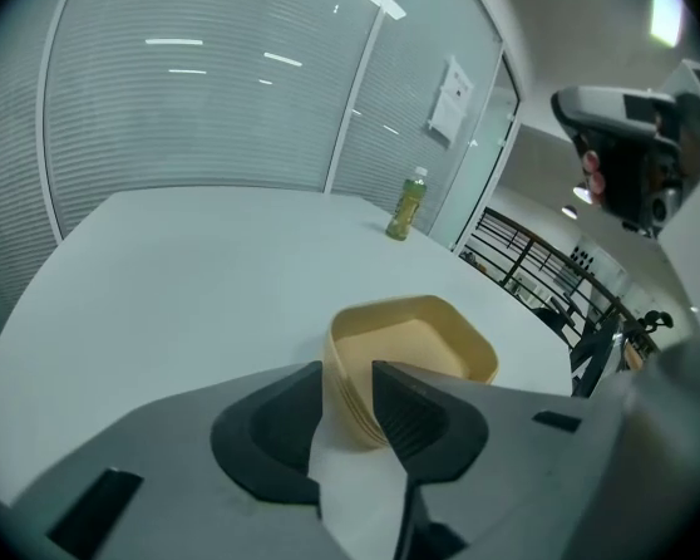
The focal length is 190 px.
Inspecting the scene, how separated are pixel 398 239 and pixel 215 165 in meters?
0.641

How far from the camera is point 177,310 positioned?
0.553 ft

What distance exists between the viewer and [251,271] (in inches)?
10.29

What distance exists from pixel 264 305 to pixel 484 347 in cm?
24.8

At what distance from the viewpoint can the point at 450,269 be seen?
0.492m

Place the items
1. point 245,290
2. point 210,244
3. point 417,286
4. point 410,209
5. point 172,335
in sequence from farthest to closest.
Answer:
point 410,209, point 417,286, point 210,244, point 245,290, point 172,335

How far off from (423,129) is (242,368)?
4.149ft

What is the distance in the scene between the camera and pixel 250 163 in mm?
546

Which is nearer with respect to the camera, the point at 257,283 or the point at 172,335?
the point at 172,335

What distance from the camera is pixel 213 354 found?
152 mm

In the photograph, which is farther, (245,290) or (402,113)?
(402,113)

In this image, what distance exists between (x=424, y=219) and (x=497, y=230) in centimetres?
179.1

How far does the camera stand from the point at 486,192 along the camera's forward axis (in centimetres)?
181.3

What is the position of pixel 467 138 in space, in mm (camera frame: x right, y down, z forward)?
(881, -1036, 1077)

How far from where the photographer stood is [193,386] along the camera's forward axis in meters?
0.123

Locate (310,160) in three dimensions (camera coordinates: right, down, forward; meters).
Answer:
(-0.155, -0.478, 0.666)

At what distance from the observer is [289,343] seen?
0.631 feet

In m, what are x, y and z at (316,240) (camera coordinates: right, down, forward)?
(-0.071, -0.085, 0.398)

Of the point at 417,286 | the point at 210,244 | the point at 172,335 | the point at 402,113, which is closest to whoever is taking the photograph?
the point at 172,335

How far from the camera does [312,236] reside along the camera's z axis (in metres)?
0.408

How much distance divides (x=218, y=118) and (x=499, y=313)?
0.948m

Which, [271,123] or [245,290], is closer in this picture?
[245,290]

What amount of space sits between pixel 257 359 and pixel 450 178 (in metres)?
1.646
